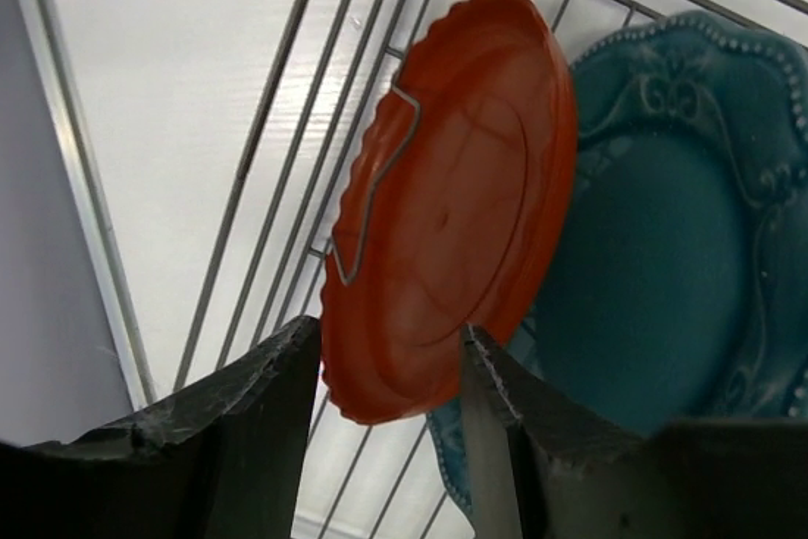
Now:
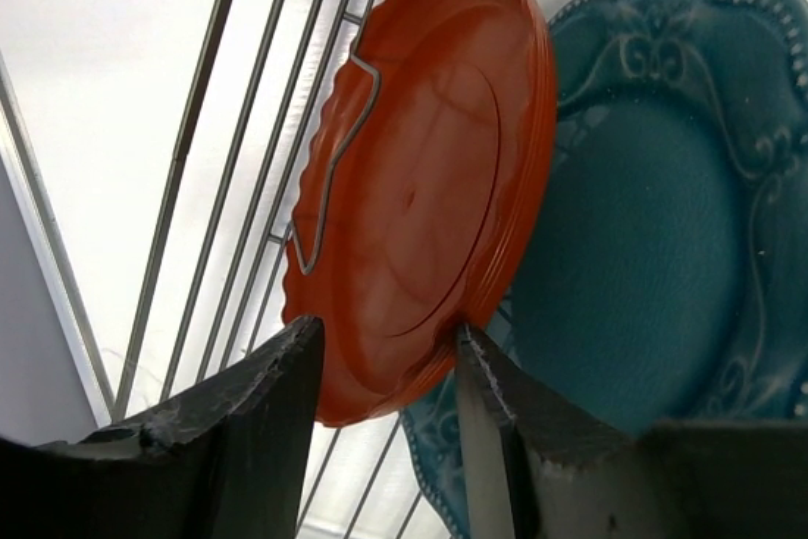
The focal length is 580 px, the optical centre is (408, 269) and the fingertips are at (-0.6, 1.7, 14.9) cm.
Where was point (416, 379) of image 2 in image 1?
[442, 385]
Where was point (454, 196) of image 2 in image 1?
[485, 218]
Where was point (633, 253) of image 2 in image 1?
[651, 272]
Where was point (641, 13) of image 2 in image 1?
[660, 56]
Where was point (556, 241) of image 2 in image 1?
[580, 260]
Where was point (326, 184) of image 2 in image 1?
[367, 204]
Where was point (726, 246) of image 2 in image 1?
[733, 267]
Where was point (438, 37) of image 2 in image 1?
[471, 72]
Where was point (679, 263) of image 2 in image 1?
[691, 282]
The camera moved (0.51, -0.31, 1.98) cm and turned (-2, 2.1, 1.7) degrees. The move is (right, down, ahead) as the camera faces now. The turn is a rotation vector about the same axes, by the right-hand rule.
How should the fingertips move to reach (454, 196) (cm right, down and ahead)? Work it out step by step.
In image 1: (485, 218)
Lens distortion: small
Without the rotation = (485, 218) rotated by (2, -2.1, -1.7) degrees = (462, 196)
Parallax in x = 462 − 454 = 8 px, too small to triangulate
Estimated depth ≈ 18.8 cm
Right of the camera = (x − centre x) × depth ÷ focal length = (454 − 408) × 18.8 ÷ 580 = 1.5 cm
Down from the camera = (y − centre y) × depth ÷ focal length = (196 − 269) × 18.8 ÷ 580 = -2.4 cm
From the fingertips = (right, down, depth) − fingertips = (1.5, -2.4, 18.8) − (-0.6, 1.7, 14.9) = (2.1, -4.1, 3.9) cm
Between the fingers? no
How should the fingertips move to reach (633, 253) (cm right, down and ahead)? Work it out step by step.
In image 1: (651, 272)
Lens distortion: small
Without the rotation = (651, 272) rotated by (2, -2.1, -1.7) degrees = (626, 245)
Parallax in y = 245 − 253 = -8 px, too small to triangulate
Estimated depth ≈ 17.6 cm
Right of the camera = (x − centre x) × depth ÷ focal length = (633 − 408) × 17.6 ÷ 580 = 6.8 cm
Down from the camera = (y − centre y) × depth ÷ focal length = (253 − 269) × 17.6 ÷ 580 = -0.5 cm
From the fingertips = (right, down, depth) − fingertips = (6.8, -0.5, 17.6) − (-0.6, 1.7, 14.9) = (7.4, -2.2, 2.7) cm
Between the fingers? no
